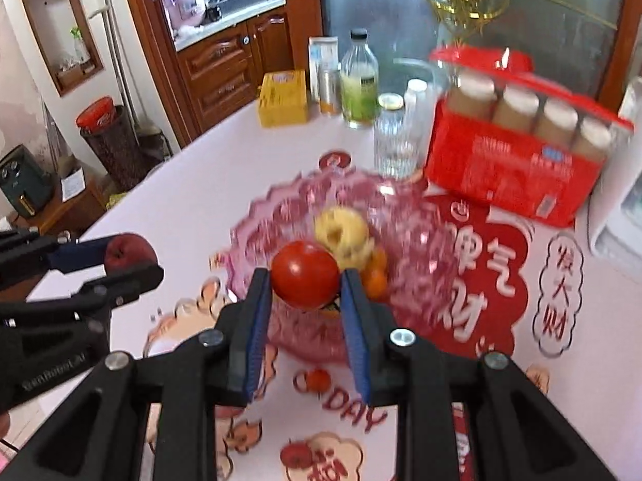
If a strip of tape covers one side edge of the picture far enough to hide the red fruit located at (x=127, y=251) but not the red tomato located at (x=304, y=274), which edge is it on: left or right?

left

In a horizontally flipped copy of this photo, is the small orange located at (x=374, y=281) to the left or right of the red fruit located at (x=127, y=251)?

left

